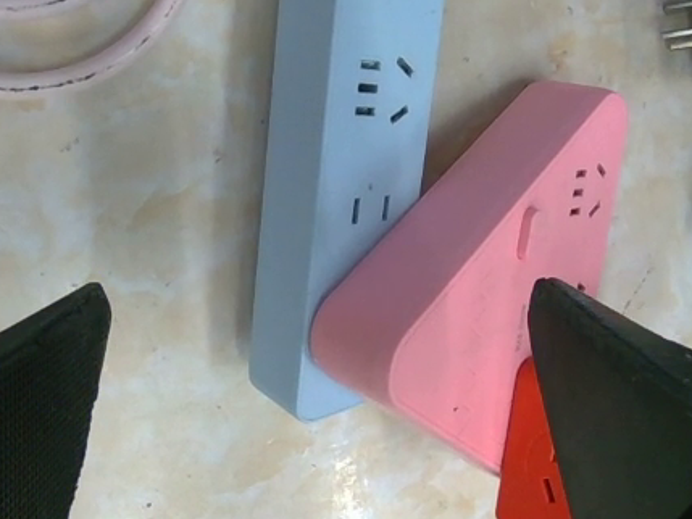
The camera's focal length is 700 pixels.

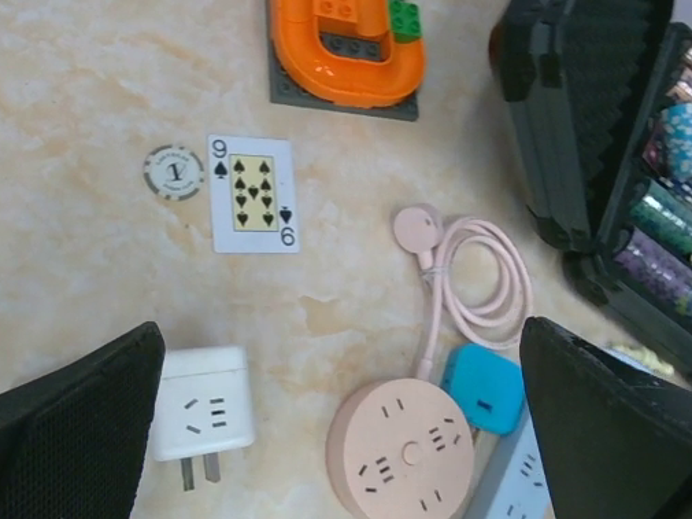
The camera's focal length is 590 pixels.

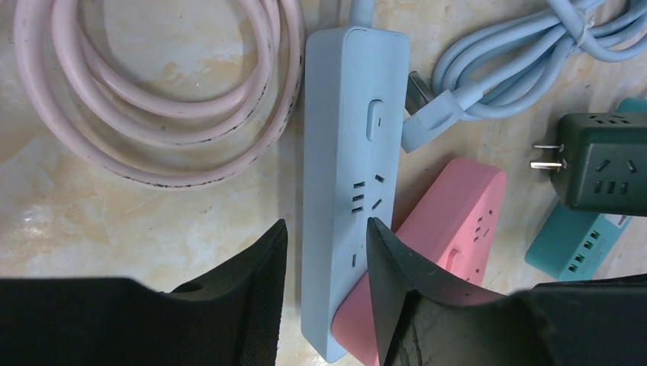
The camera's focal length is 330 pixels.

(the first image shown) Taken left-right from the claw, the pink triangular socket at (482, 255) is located four centimetres right.
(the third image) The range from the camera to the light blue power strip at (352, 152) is fifteen centimetres.
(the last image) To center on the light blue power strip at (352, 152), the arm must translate right.
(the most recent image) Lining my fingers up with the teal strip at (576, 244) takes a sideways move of nineteen centimetres right.
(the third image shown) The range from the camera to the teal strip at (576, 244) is twenty-six centimetres.
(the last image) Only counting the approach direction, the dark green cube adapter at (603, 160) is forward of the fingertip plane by six centimetres.
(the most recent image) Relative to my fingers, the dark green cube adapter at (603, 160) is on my right.
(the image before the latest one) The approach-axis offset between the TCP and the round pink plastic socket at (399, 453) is seven centimetres.
